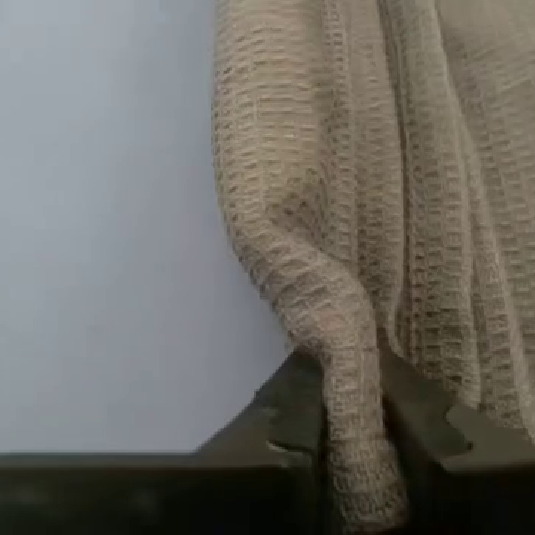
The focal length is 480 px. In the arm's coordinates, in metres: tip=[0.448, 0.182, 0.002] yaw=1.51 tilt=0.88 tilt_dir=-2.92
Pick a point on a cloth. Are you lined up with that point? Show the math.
Cloth: pixel (492, 156)
Spot straight below the gripper: (344, 352)
Offset right in the picture ≈ 0.042 m
Offset up in the picture ≈ 0.057 m
Picture right, in the arm's axes = (cos(yaw), sin(yaw)) = (cos(1.51), sin(1.51)) = (0.061, 0.998)
Picture up, in the arm's axes = (-sin(yaw), cos(yaw)) = (-0.998, 0.061)
Move = offset right · picture right + offset up · picture up = 0.042 · (0.061, 0.998) + 0.057 · (-0.998, 0.061) = (-0.054, 0.045) m
Target = tip + move = (0.448, 0.182) + (-0.054, 0.045) = (0.394, 0.227) m
Length of the move = √((-0.054)² + 0.045²) = 0.070 m
Lined up (within 0.02 m)? 0.070 ≥ 0.02, so no
